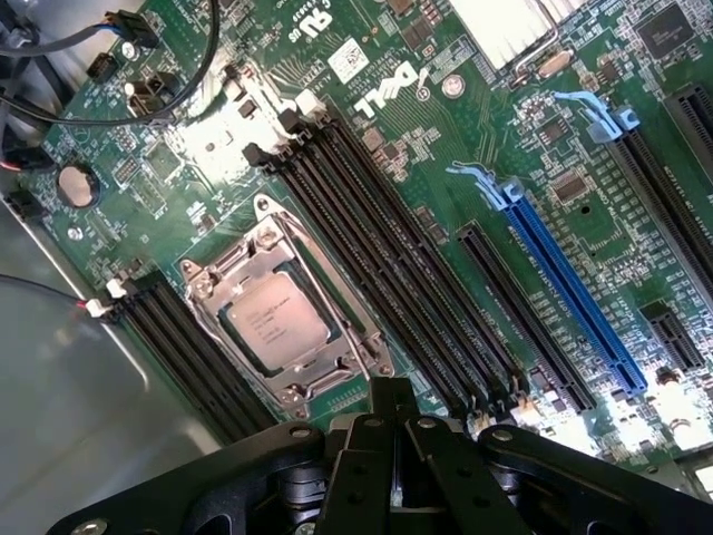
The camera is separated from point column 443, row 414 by 0.207 meters.
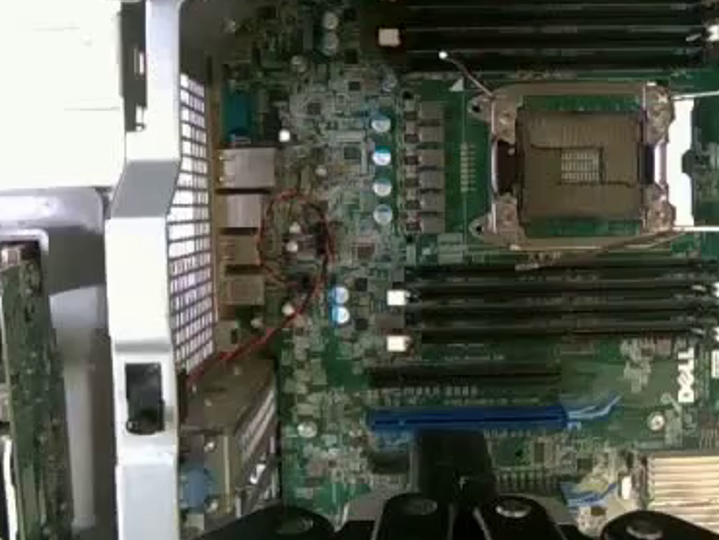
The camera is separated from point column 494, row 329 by 0.361 meters.
